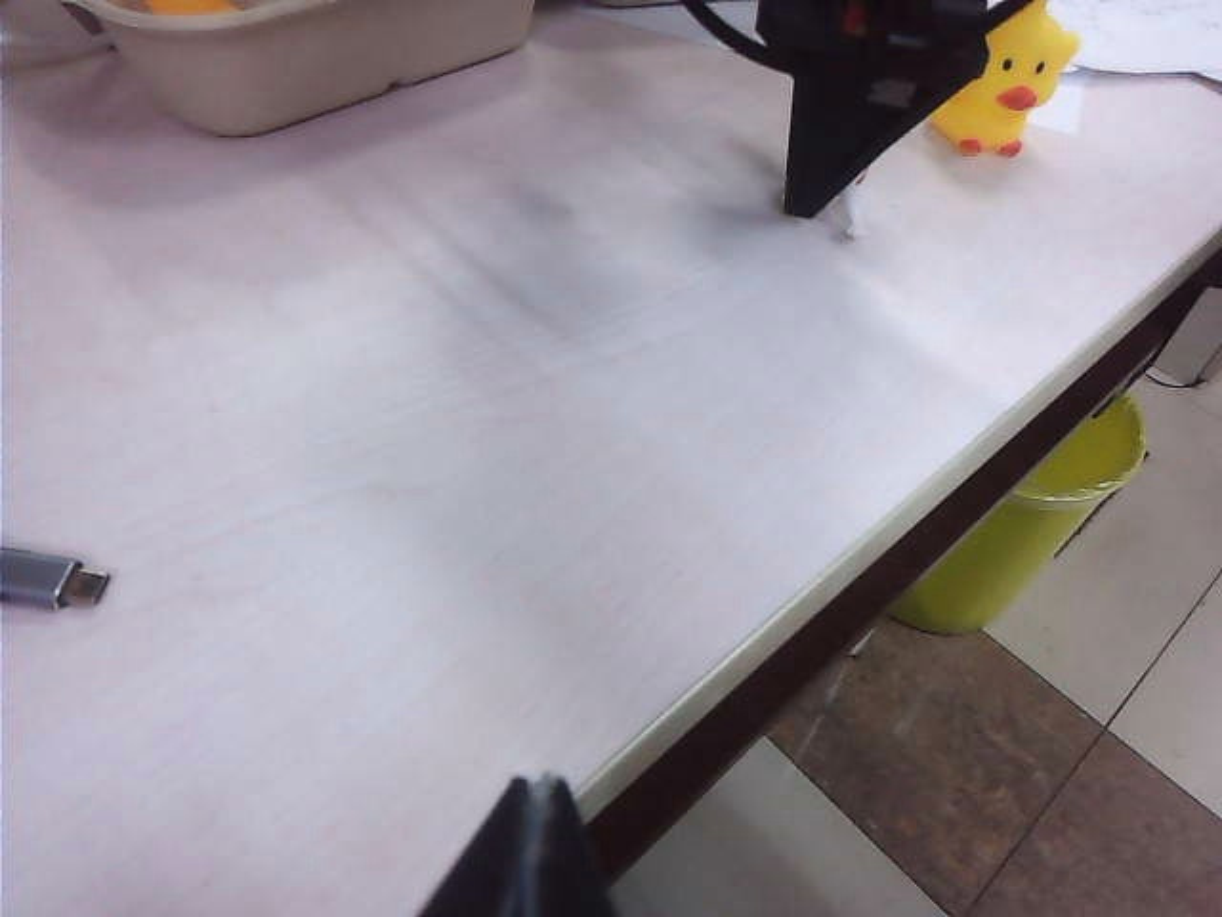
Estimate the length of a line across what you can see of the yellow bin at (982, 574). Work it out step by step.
True size ≈ 32.3 cm
Edge pixels: (925, 629), (1140, 423)
Apparent size = sqrt((1140 - 925)^2 + (629 - 423)^2) = 298 px
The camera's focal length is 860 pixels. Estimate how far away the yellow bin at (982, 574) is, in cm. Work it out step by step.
Depth = focal length * true size / apparent size = 860 * 32.3 / 298 = 93.2 cm
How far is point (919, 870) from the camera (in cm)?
86.4
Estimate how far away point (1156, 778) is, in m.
0.935
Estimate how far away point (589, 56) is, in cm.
37.0
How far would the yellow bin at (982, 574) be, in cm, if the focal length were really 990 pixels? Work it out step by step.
Depth = focal length * true size / apparent size = 990 * 32.3 / 298 = 107.3 cm
